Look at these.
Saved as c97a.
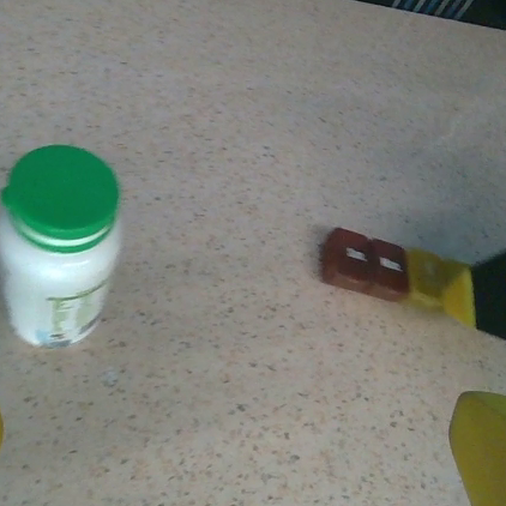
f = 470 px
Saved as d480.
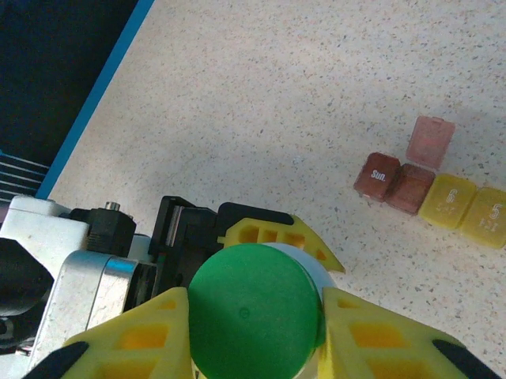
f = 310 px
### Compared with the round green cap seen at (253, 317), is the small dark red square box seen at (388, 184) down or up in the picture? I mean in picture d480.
up

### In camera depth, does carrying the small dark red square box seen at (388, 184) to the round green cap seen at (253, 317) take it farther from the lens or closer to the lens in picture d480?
closer

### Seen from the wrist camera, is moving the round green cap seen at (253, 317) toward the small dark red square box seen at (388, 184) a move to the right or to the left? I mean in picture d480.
right

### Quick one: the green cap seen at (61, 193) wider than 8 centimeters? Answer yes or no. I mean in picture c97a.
no

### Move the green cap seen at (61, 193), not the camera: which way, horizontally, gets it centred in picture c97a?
right

